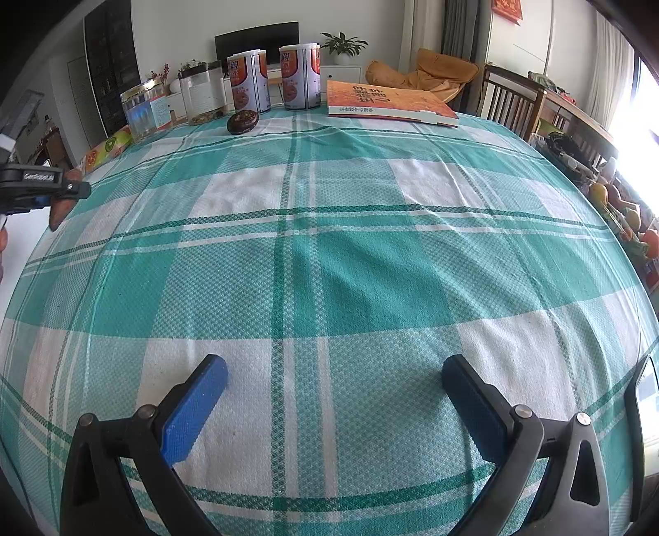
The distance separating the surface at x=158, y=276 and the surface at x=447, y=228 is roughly 0.20 metres.
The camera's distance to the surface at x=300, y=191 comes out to 0.19 metres.
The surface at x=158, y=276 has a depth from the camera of 0.14 metres.
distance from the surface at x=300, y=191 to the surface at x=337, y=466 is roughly 0.18 metres
